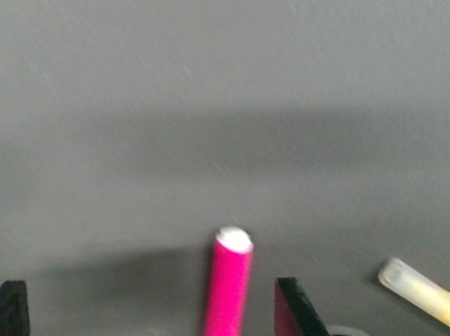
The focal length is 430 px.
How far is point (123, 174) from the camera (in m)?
0.196
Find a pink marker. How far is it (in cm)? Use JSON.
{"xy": [229, 267], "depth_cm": 20.4}
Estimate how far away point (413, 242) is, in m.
0.214
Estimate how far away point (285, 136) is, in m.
0.198
